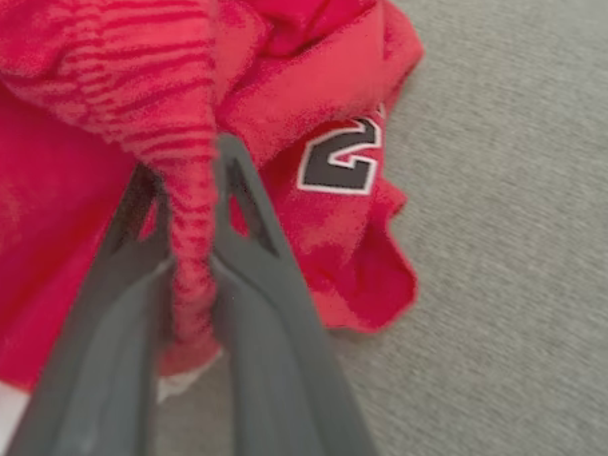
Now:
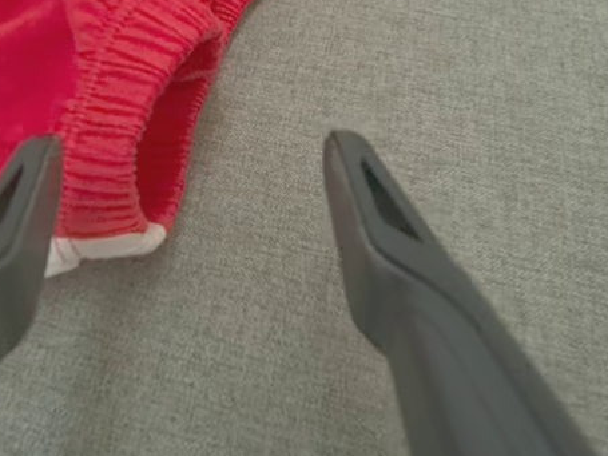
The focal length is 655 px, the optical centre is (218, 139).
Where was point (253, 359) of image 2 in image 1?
out of view
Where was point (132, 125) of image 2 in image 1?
moved
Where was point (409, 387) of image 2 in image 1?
on the gripper
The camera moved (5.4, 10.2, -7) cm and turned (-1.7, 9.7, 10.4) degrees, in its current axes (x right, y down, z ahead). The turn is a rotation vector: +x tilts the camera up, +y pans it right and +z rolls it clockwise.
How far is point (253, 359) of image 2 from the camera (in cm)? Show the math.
In image 1: out of view, so can't triangulate
Depth by eye ~ 14.2 cm
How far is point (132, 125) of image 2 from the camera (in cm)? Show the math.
In image 1: it moved, so can't triangulate
Depth by eye ~ 13.2 cm
